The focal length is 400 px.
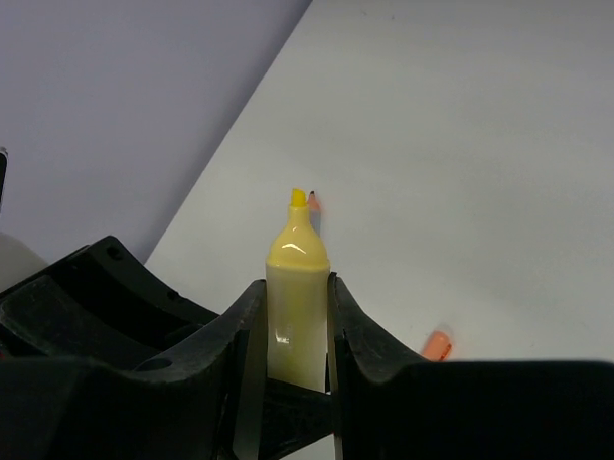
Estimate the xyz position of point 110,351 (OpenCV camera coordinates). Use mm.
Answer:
(-67, 42, 135)

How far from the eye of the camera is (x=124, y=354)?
0.451ft

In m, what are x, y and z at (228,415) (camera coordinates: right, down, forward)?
(-0.015, 0.035, 0.074)

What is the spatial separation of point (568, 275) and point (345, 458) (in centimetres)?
29.8

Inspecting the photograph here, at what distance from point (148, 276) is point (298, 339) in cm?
7.3

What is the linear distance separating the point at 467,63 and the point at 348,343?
42.6cm

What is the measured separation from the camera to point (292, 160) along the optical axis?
0.522 m

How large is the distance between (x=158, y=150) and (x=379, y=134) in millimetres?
334

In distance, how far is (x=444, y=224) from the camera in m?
0.372

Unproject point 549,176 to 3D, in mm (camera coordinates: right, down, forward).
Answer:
(206, -46, 334)

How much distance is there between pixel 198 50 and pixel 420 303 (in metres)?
0.462

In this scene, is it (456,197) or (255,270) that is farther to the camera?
(255,270)

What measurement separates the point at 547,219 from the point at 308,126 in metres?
0.313

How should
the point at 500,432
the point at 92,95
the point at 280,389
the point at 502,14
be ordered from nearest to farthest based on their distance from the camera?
the point at 500,432 < the point at 280,389 < the point at 502,14 < the point at 92,95

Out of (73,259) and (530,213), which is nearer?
(73,259)

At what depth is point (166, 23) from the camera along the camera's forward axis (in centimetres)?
52.8

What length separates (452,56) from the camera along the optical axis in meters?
0.439

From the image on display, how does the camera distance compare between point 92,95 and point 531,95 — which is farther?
point 92,95

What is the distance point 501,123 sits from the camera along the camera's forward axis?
377mm

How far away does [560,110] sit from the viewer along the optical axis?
350 millimetres

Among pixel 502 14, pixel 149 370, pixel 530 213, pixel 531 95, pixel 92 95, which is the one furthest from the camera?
pixel 92 95

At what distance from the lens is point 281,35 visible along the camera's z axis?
635mm

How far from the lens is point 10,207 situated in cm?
50.8
